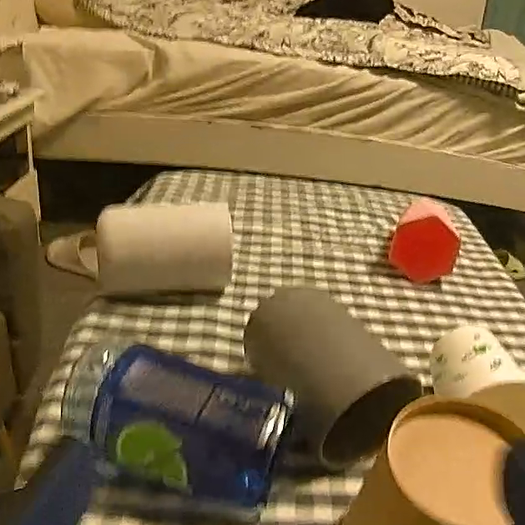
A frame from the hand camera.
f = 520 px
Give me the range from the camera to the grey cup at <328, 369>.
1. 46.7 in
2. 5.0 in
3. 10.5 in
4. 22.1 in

3

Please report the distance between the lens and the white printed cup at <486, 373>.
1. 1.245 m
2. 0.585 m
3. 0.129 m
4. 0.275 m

4

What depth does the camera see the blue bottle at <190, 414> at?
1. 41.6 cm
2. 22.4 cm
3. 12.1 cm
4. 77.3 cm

2

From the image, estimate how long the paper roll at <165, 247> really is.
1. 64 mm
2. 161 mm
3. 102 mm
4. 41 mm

3

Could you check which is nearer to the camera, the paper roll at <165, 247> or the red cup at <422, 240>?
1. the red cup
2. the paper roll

2

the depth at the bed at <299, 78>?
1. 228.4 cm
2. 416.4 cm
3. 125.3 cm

3

